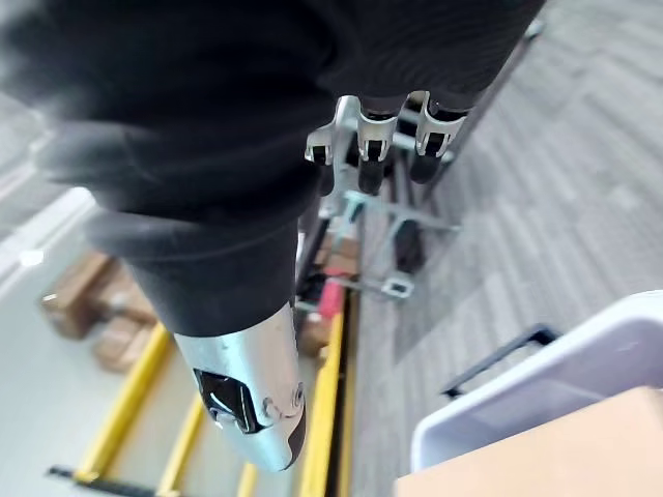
Which is farther from the spot the photo was taken from, the spot at x=425, y=428 or the spot at x=637, y=448? The spot at x=425, y=428.
Is the spot at x=287, y=356 at less than 20 centimetres from the camera? Yes.
Need depth of the spot at x=506, y=287 from the camera. 109.0 centimetres.
how much further back is the spot at x=609, y=212 compared to the spot at x=575, y=478 61.6 centimetres.
For this image, determine the depth of the spot at x=66, y=19. 3.1 centimetres.
What's the straight distance from the spot at x=425, y=428 over to the spot at x=637, y=448? 34.2 centimetres.
If I drew a straight line from the spot at x=575, y=478 to the spot at x=287, y=356, how long would it be? 24.0 centimetres.
